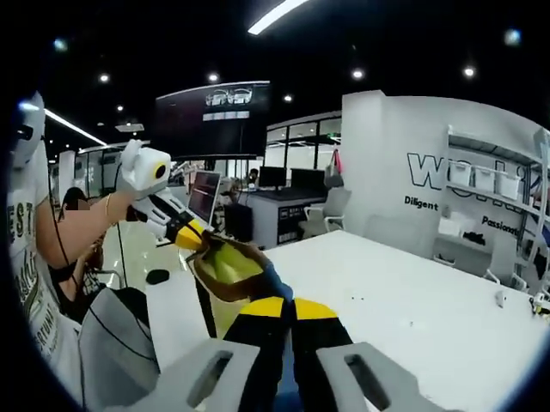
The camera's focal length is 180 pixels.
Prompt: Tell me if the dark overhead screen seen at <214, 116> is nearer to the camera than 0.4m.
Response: no

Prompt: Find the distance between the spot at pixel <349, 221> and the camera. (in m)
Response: Somewhere near 2.72m.

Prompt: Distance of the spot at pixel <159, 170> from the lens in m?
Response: 0.21m, roughly.

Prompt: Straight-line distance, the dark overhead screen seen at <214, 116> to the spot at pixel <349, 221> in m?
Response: Somewhere around 2.50m.

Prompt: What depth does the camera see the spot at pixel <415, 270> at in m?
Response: It's about 0.68m away.

